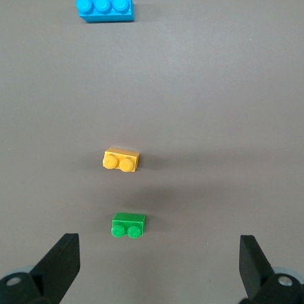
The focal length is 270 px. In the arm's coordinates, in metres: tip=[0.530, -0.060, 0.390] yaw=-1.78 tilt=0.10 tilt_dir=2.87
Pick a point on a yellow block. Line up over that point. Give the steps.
Yellow block: at (122, 161)
Where the gripper would land: (174, 132)
Offset right in the picture ≈ -0.098 m
Offset up in the picture ≈ -0.044 m
Picture right, in the arm's axes = (cos(yaw), sin(yaw)) = (cos(-1.78), sin(-1.78)) = (-0.208, -0.978)
Picture up, in the arm's axes = (-sin(yaw), cos(yaw)) = (0.978, -0.208)
Move = offset right * picture right + offset up * picture up = -0.098 * (-0.208, -0.978) + (-0.044) * (0.978, -0.208) = (-0.023, 0.105) m
Goal = tip + move = (0.530, -0.060) + (-0.023, 0.105) = (0.507, 0.045) m
Length of the move = sqrt((-0.023)^2 + 0.105^2) = 0.107 m
Lined up before moving (within 0.02 m)? 0.107 >= 0.02, so no
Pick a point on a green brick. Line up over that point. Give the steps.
Green brick: at (128, 224)
Where the gripper would land: (174, 132)
Offset right in the picture ≈ -0.095 m
Offset up in the picture ≈ -0.179 m
Picture right, in the arm's axes = (cos(yaw), sin(yaw)) = (cos(-1.78), sin(-1.78)) = (-0.208, -0.978)
Picture up, in the arm's axes = (-sin(yaw), cos(yaw)) = (0.978, -0.208)
Move = offset right * picture right + offset up * picture up = -0.095 * (-0.208, -0.978) + (-0.179) * (0.978, -0.208) = (-0.155, 0.130) m
Goal = tip + move = (0.530, -0.060) + (-0.155, 0.130) = (0.375, 0.070) m
Length of the move = sqrt((-0.155)^2 + 0.130^2) = 0.202 m
Lined up before moving (within 0.02 m)? 0.202 >= 0.02, so no
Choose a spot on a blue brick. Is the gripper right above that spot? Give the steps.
Blue brick: at (105, 7)
Where the gripper would land: (174, 132)
Offset right in the picture ≈ -0.115 m
Offset up in the picture ≈ 0.230 m
Picture right, in the arm's axes = (cos(yaw), sin(yaw)) = (cos(-1.78), sin(-1.78)) = (-0.208, -0.978)
Picture up, in the arm's axes = (-sin(yaw), cos(yaw)) = (0.978, -0.208)
Move = offset right * picture right + offset up * picture up = -0.115 * (-0.208, -0.978) + 0.230 * (0.978, -0.208) = (0.249, 0.065) m
Goal = tip + move = (0.530, -0.060) + (0.249, 0.065) = (0.779, 0.005) m
Length of the move = sqrt(0.249^2 + 0.065^2) = 0.257 m
Lined up (within 0.02 m)? 0.257 >= 0.02, so no
